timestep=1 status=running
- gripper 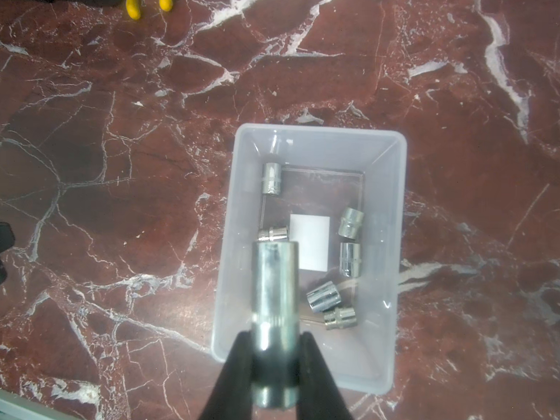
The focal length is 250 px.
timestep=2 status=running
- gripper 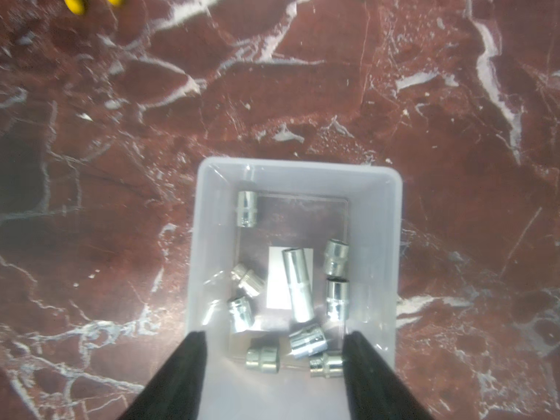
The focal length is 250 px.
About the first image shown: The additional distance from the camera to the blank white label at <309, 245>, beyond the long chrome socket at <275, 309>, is 146 millimetres.
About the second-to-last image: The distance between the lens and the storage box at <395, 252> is 150 millimetres.
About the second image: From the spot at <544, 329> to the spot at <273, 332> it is 205 millimetres.
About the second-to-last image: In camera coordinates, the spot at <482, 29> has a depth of 226 millimetres.
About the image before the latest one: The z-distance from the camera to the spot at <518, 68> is 220 millimetres.
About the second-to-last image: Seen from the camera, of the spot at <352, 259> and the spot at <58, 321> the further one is the spot at <58, 321>.
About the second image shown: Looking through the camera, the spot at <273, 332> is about 200 millimetres away.
